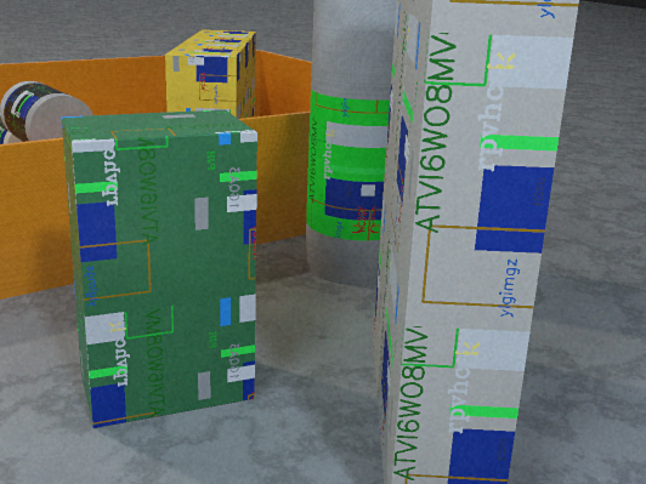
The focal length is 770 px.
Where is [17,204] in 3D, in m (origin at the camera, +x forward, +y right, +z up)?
(0.573, -0.230, 0.028)

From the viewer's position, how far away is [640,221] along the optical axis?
0.827 metres

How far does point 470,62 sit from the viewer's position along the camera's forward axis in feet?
0.959

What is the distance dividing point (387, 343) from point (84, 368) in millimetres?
183

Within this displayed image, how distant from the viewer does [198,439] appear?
0.434m

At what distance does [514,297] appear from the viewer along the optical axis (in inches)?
12.87

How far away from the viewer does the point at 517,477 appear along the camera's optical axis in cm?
41.6

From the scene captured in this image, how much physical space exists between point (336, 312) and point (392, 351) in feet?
0.678

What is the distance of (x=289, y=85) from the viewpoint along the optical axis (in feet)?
3.482

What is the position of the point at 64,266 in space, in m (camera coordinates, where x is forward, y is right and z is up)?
(0.612, -0.207, -0.019)

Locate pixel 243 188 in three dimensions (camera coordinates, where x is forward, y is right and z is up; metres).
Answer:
(0.423, -0.044, 0.029)

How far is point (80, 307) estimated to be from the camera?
436mm

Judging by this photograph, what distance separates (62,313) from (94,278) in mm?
182

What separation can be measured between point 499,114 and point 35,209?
0.405m

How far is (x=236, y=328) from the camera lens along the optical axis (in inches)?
17.79

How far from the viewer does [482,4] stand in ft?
0.934

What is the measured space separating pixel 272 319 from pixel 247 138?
0.199m
